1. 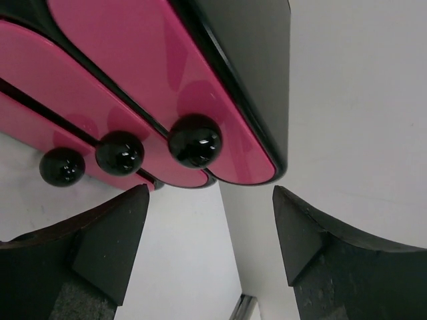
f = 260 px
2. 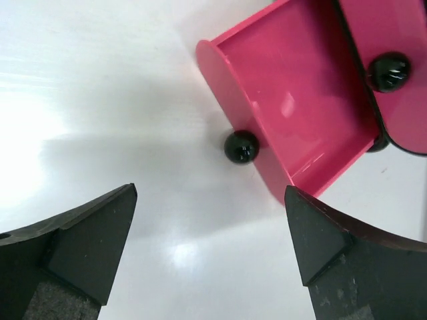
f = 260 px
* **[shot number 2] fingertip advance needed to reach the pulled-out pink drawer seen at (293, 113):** 4.9 inches
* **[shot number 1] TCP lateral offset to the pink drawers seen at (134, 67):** 1.3 inches left
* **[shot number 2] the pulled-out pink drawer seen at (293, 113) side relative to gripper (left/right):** right
